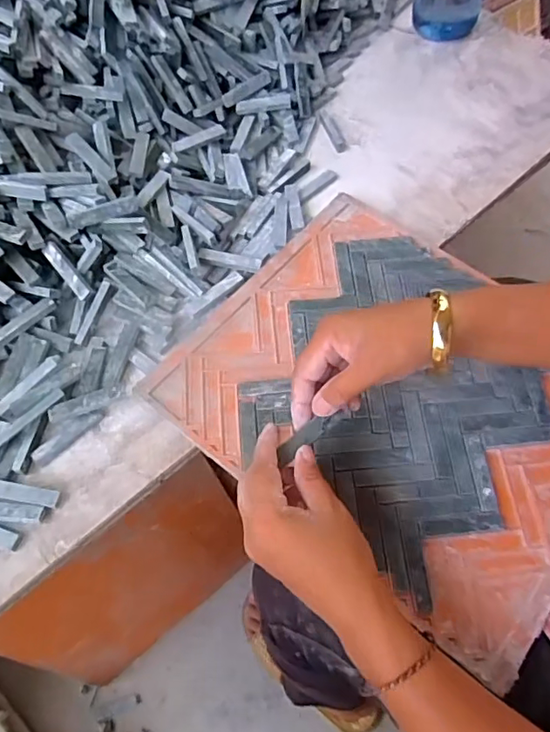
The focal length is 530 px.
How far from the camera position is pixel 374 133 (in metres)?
0.607

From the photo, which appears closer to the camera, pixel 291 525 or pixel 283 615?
pixel 291 525

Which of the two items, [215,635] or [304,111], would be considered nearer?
[304,111]

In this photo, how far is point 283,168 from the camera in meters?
0.572

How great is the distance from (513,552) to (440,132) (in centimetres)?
45.4

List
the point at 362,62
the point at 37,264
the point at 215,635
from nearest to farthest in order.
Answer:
the point at 37,264 < the point at 362,62 < the point at 215,635

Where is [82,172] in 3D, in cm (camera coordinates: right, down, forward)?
(-18.0, -18.0, 52.0)

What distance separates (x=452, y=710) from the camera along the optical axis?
277mm

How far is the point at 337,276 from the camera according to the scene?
50.4 cm

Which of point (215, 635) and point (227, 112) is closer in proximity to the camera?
point (227, 112)

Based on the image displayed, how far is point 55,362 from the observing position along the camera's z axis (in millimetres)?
472

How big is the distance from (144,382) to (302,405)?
15.4 cm

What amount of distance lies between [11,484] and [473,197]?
1.646 ft

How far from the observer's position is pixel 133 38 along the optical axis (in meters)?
0.562

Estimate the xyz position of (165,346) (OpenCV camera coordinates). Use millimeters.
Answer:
(-97, -16, 484)

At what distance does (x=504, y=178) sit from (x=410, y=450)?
322 millimetres

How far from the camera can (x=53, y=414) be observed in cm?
44.0

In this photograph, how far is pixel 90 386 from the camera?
46.2cm

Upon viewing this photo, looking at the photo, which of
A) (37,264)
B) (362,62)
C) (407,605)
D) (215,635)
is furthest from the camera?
(215,635)

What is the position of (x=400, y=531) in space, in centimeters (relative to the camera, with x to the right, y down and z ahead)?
(9.5, 12.5, 39.4)

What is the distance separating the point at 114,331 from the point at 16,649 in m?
0.362

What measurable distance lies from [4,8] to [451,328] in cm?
51.4

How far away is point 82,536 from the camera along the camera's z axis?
1.338ft
